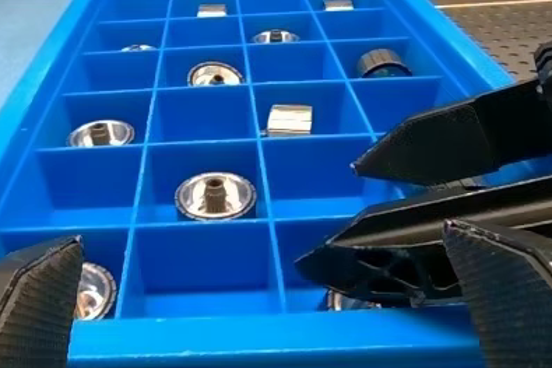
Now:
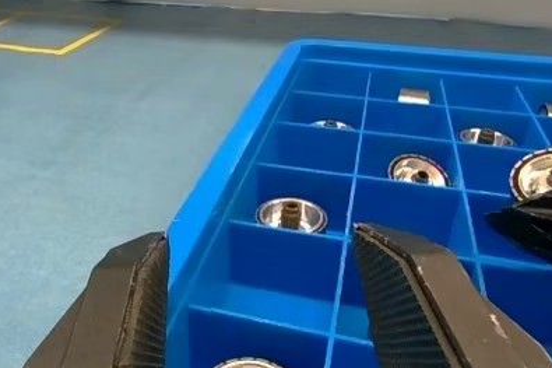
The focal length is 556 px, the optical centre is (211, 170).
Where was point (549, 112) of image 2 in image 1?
[327, 7]
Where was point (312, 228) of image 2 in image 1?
[120, 143]
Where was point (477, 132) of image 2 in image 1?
[267, 34]
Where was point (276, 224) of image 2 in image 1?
[84, 145]
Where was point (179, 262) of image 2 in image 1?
out of view
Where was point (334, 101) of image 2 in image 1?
[137, 26]
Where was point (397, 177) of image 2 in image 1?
[196, 84]
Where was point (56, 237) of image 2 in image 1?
out of view
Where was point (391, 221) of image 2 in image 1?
[195, 124]
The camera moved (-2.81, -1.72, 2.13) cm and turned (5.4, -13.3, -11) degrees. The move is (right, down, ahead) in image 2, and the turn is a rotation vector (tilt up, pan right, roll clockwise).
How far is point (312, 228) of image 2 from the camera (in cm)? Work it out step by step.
Same point in image 1: (120, 143)
Lens distortion: small
With the camera's turn undone = (120, 143) rotated by (-5.4, 13.3, 11) degrees = (251, 191)
Disparity in x = 251 - 312 = -61 px
Pixels from centre = 251 - 211 = 40 px
Depth = (focal length * move right - pixels from centre * move ahead) / disparity = (556 * (-2.81) - 40 * 2.13) / (-61) = (-1562.36 - 85.2) / (-61) = -1647.56 / (-61) = 27.0 cm
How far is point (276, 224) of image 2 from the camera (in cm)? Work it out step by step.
Same point in image 1: (84, 145)
Lens distortion: small
With the camera's turn undone = (84, 145) rotated by (-5.4, 13.3, 11) degrees = (217, 186)
Disparity in x = 217 - 276 = -59 px
Pixels from centre = 217 - 211 = 6 px
Depth = (focal length * move right - pixels from centre * move ahead) / disparity = (556 * (-2.81) - 6 * 2.13) / (-59) = (-1562.36 - 12.78) / (-59) = -1575.14 / (-59) = 26.7 cm
